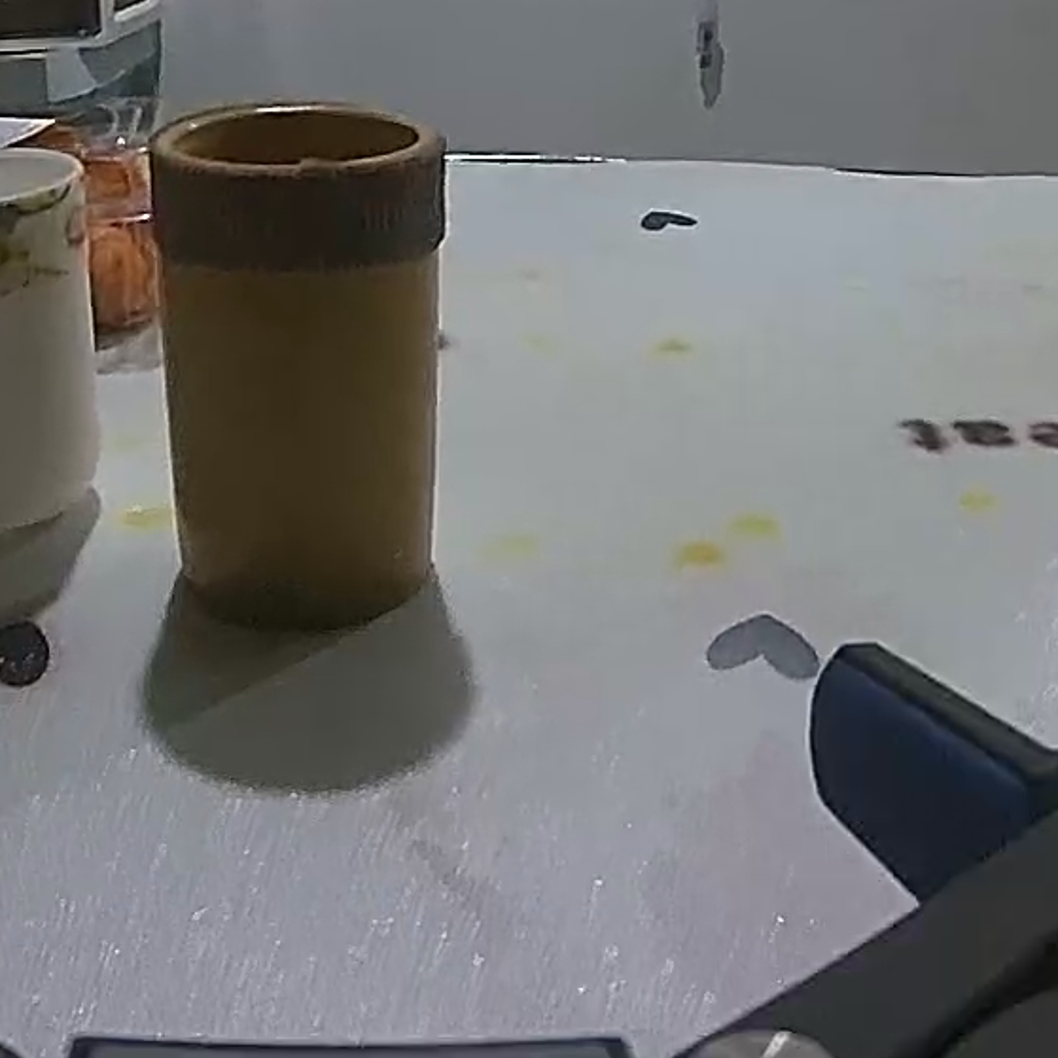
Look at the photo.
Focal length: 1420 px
Please work out how wide the upright cup is.
A: 5.2 inches
B: 10.0 inches
C: 2.7 inches
C: 2.7 inches
Next: overall length of the upright cup.
A: 5.4 inches
B: 2.6 inches
C: 1.3 inches
D: 11.0 inches
A: 5.4 inches
